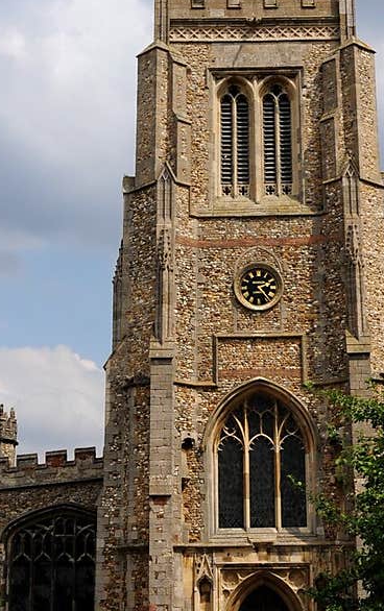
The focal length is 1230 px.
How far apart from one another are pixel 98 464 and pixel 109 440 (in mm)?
5403

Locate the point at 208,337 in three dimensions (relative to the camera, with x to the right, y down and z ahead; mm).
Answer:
(389, 739, 29267)

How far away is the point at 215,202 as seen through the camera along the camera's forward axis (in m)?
30.6

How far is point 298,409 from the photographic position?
28534 millimetres

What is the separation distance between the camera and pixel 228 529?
28149 millimetres

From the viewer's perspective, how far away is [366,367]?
27401 millimetres

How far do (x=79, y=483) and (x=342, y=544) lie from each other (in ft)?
33.3

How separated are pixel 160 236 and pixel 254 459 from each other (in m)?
5.60

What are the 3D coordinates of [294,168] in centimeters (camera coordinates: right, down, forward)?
(260, -346, 3074)

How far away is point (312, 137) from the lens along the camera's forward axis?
3067 centimetres

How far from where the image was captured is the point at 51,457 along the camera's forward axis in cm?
3563

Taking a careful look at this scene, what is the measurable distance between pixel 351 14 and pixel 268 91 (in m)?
2.97

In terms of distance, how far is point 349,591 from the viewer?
2501 centimetres

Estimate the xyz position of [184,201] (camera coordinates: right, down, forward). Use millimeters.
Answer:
(-190, -2538, 29855)

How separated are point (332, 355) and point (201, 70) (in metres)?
8.32

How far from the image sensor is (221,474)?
93.5ft

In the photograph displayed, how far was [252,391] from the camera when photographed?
28.9m

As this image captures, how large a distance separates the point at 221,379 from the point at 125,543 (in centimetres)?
428
